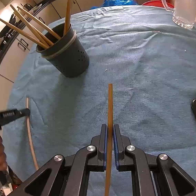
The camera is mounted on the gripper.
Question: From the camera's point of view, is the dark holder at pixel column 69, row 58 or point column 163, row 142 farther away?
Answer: the dark holder at pixel column 69, row 58

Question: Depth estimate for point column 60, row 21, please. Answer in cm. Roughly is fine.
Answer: 40 centimetres

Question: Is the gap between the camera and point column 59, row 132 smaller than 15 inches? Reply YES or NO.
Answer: YES

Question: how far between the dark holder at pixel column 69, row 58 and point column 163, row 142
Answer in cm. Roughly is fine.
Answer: 22 centimetres

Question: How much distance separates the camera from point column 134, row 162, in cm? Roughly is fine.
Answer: 6 centimetres

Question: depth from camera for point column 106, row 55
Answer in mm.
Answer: 228 millimetres

